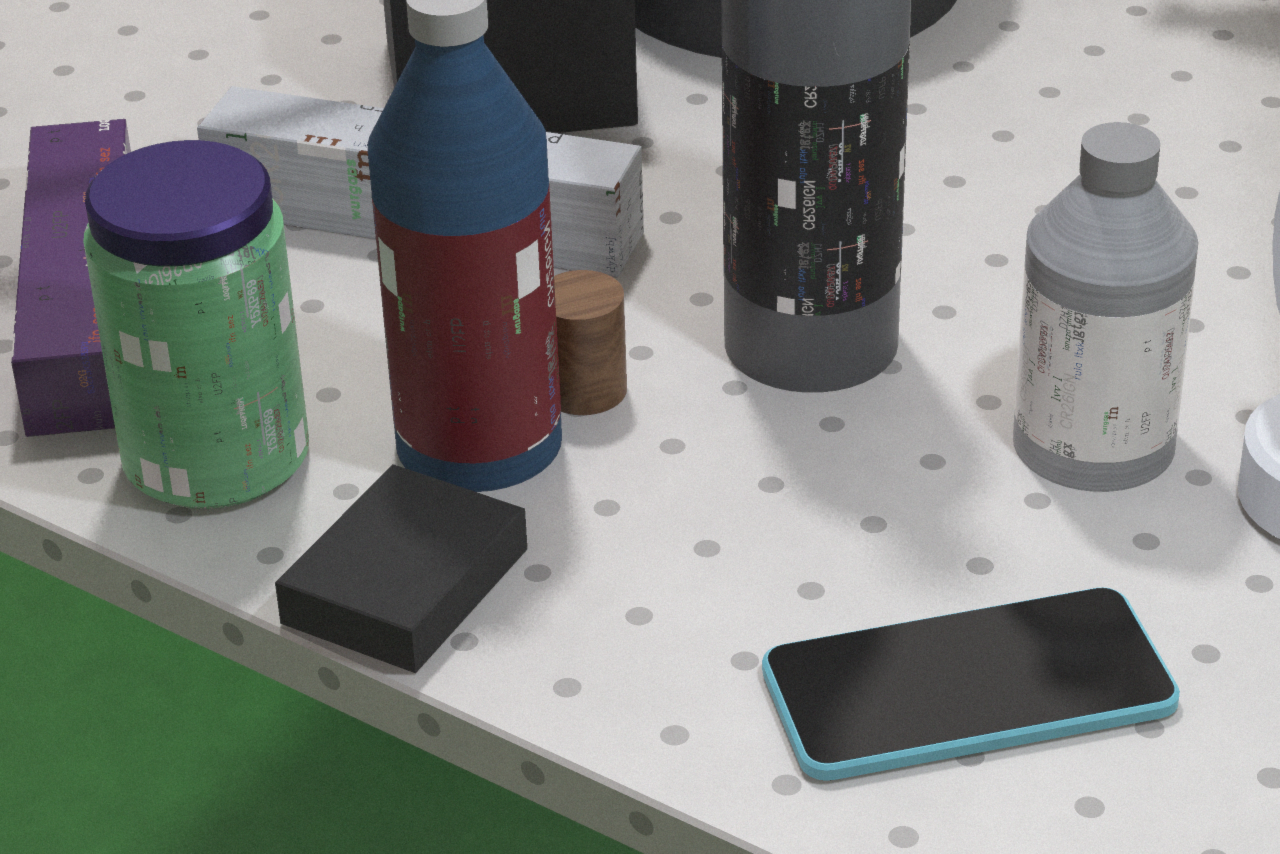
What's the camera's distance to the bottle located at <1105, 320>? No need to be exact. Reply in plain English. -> The distance between the lens and the bottle located at <1105, 320> is 1.10 m.
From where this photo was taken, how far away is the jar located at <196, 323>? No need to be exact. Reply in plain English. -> The jar located at <196, 323> has a depth from the camera of 1.10 m.
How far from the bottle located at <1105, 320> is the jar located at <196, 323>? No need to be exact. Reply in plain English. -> The jar located at <196, 323> and the bottle located at <1105, 320> are 0.35 m apart.
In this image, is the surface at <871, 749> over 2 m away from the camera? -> Nope.
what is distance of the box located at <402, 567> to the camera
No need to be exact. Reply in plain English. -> The distance between the camera and the box located at <402, 567> comes out to 1.09 m.
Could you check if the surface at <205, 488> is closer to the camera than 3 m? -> Yep.
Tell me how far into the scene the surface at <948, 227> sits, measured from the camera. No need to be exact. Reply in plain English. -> Along the camera's viewing axis, the surface at <948, 227> is 1.31 m out.
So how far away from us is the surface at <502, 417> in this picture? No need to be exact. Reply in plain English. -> The distance from the camera to the surface at <502, 417> is 1.14 m.
